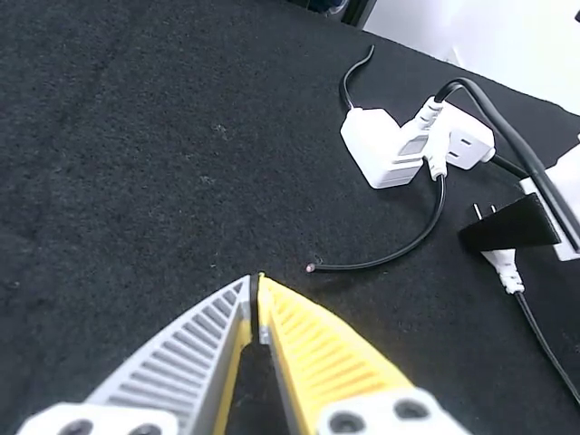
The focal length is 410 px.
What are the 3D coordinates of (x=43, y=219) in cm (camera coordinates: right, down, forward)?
(-9.3, 0.3, 16.1)

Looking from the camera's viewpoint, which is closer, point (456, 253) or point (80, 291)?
point (80, 291)

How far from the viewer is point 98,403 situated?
79 mm

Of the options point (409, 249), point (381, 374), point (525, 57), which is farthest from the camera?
point (525, 57)

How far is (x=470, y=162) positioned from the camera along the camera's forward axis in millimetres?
276

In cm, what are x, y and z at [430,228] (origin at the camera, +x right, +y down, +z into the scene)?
(8.2, 0.9, 22.6)

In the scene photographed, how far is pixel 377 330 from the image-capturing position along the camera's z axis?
0.596 feet

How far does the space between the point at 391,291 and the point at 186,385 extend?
0.438 feet

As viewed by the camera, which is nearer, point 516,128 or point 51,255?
point 51,255

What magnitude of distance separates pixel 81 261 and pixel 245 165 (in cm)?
9.2

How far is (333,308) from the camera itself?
181 mm

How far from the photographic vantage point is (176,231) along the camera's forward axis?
177 mm

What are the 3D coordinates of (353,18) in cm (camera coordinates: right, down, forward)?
(29.4, -78.1, 165.9)

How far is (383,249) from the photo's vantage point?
0.692 ft

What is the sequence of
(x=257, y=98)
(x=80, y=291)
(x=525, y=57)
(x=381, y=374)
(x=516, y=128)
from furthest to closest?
(x=525, y=57) > (x=516, y=128) > (x=257, y=98) > (x=80, y=291) > (x=381, y=374)

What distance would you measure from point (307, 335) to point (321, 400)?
2.3 centimetres

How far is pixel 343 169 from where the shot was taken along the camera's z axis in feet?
0.782

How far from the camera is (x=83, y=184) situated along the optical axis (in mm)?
177

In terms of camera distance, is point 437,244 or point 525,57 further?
point 525,57

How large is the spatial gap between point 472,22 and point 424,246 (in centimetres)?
149.9

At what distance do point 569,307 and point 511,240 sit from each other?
0.075 m

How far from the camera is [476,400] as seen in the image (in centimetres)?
17.9

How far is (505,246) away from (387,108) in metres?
0.135
